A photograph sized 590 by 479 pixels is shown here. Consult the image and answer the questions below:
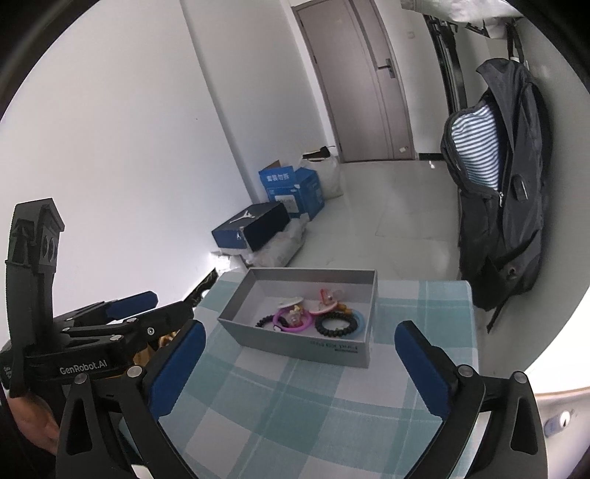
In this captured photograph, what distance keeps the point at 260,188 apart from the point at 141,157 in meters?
0.821

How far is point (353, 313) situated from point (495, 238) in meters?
0.284

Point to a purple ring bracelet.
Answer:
(306,324)

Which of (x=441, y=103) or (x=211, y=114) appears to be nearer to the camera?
(x=211, y=114)

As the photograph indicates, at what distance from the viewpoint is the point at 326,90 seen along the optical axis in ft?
6.230

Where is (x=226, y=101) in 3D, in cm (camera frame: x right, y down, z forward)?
(-45.3, -93.6, 109.5)

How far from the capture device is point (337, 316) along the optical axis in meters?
0.283

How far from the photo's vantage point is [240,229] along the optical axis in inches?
39.70

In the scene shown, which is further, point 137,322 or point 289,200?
point 289,200

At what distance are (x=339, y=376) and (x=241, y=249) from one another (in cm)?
91.9

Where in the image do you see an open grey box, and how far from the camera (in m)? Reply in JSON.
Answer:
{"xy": [313, 348], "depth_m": 0.222}

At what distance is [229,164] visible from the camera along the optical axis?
3.897ft

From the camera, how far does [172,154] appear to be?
0.885 m

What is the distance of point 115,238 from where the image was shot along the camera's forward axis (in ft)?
2.354

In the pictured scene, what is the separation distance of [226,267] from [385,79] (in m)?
2.142

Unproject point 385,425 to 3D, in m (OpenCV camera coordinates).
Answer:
(0.082, 0.165, 0.164)

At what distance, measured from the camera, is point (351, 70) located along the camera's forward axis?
164.4 cm

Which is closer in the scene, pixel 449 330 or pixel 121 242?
pixel 449 330

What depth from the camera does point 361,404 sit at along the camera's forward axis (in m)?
0.191
